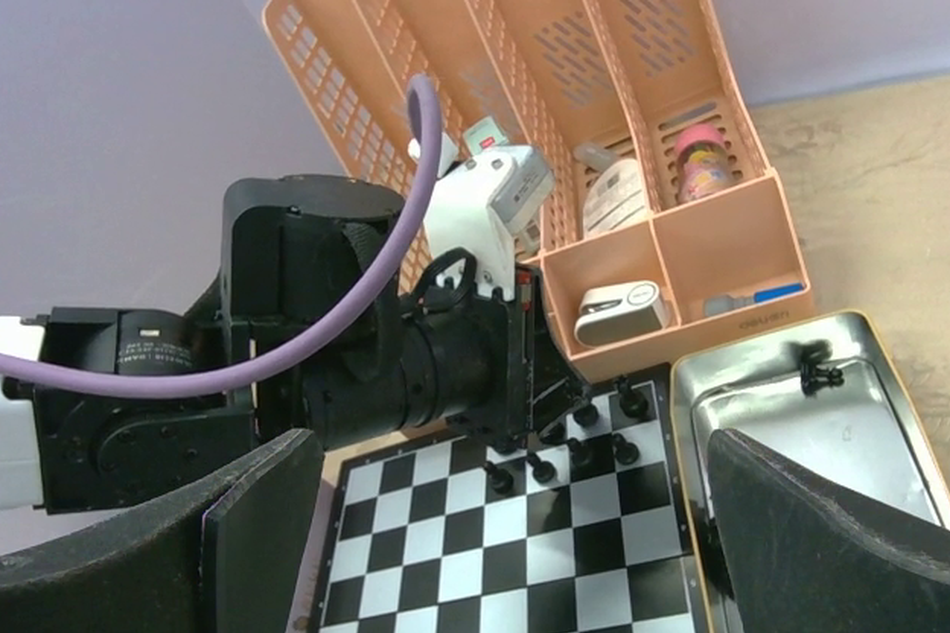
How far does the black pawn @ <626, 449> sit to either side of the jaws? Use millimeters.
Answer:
Best guess: 70 mm right.
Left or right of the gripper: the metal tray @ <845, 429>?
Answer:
Right.
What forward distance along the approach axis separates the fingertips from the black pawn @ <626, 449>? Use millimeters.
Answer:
146 mm or so.
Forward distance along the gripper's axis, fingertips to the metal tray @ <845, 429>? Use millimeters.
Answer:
Something like 132 mm.
